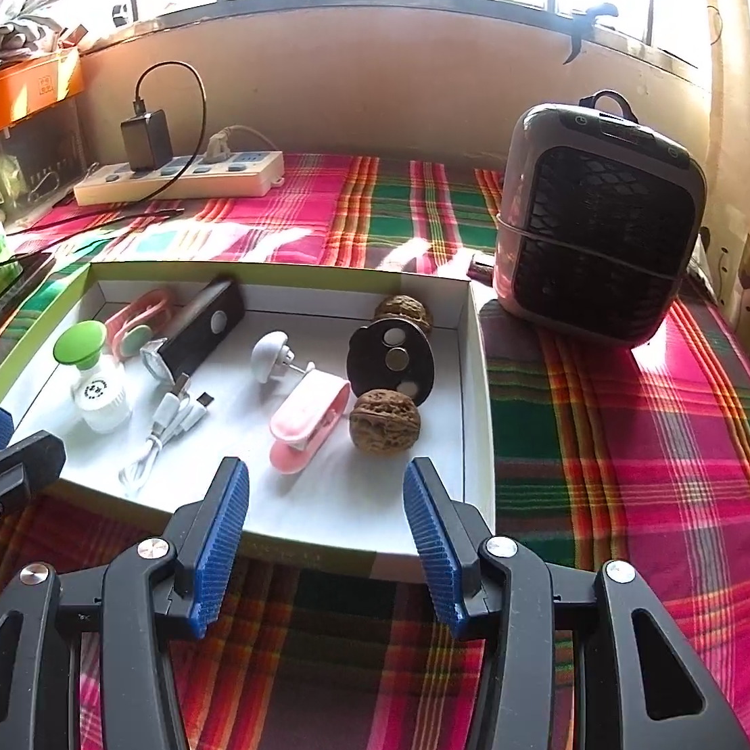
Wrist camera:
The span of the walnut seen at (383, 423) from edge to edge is 2.9 cm.
